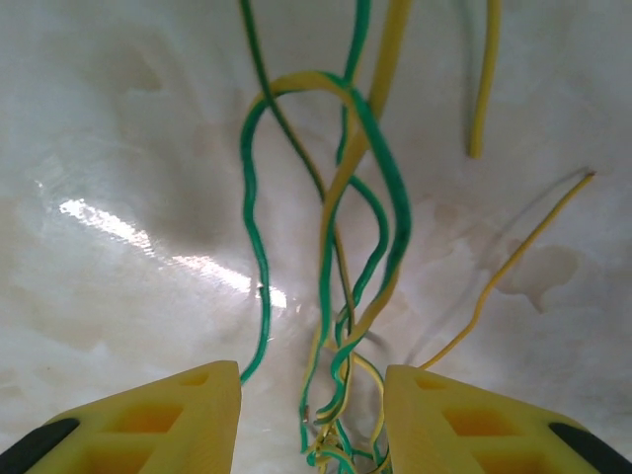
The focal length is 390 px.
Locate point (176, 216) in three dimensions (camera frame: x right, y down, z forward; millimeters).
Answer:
(-36, -6, 105)

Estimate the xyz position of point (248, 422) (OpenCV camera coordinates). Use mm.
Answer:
(-24, 72, 154)

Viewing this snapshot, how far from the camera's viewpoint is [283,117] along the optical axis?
9.8cm

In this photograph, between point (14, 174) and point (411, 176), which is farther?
point (411, 176)

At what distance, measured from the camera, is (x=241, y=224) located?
0.110 metres

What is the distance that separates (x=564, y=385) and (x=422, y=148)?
161 mm

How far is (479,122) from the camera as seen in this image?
110 millimetres

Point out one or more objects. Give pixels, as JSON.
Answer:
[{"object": "green-and-yellow cables", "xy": [336, 346]}]

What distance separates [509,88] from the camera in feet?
0.353

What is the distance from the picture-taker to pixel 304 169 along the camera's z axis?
0.348ft

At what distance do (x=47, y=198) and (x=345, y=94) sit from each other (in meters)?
0.078

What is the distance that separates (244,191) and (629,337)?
0.198 meters

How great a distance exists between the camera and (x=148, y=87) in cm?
8.8

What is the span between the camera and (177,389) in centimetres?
7.5

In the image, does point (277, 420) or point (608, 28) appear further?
point (277, 420)

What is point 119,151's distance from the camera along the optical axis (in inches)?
3.68

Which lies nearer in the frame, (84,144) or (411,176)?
(84,144)

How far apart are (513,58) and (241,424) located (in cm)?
15.5
